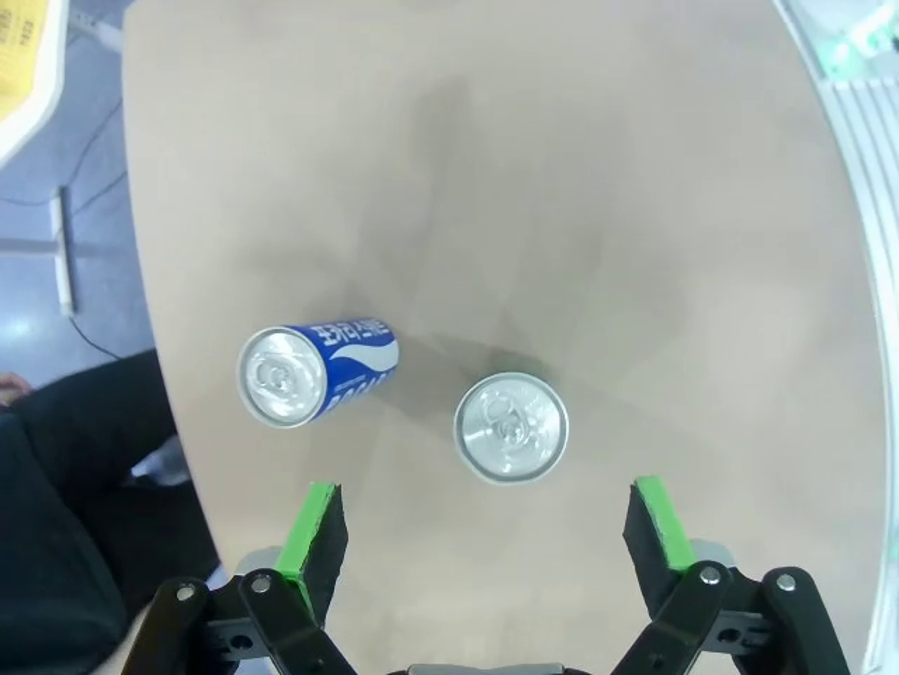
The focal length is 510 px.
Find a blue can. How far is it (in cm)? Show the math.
Location: (298, 371)
Opposite edges: (314, 325), (323, 412)
Size in pixels = √((323 - 314)² + (412 - 325)²) = 87 px
Real size ≈ 4.5 cm
Depth = focal length · real size / size in pixels = 510 · 4.5 / 87 = 26.4 cm
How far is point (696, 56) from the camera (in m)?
0.309
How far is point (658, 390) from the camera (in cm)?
33.6
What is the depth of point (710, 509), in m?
0.335
